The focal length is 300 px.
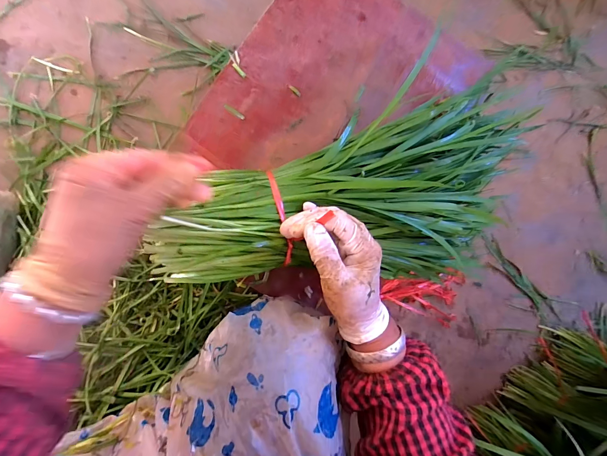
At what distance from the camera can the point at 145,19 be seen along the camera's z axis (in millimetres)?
694

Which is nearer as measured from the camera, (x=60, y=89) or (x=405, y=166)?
(x=405, y=166)

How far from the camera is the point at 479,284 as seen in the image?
798mm

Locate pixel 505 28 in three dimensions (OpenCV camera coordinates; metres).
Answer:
(0.549, -0.543, 0.827)

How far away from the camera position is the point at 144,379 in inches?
21.38

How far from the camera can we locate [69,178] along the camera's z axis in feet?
0.662

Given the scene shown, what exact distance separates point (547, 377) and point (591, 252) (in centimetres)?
38.7

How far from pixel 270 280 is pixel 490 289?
26.95 inches

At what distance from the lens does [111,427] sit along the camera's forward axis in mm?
436

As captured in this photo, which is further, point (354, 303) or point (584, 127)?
point (584, 127)

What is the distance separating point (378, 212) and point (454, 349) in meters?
0.625

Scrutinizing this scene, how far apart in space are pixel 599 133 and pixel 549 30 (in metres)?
0.324

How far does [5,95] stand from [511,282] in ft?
4.163

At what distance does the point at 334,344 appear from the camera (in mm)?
325

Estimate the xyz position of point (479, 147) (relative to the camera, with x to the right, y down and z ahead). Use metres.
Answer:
(0.212, -0.096, 0.365)

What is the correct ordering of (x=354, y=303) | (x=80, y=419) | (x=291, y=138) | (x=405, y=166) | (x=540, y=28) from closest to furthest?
(x=354, y=303), (x=405, y=166), (x=291, y=138), (x=80, y=419), (x=540, y=28)

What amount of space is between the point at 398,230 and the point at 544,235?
0.765 m

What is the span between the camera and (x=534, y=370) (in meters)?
0.773

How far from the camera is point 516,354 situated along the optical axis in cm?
80.2

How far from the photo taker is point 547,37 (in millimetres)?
826

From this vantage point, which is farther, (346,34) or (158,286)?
(158,286)

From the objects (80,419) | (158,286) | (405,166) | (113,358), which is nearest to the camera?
(405,166)

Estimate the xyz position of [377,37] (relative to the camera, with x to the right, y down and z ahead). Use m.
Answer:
(0.103, -0.264, 0.421)
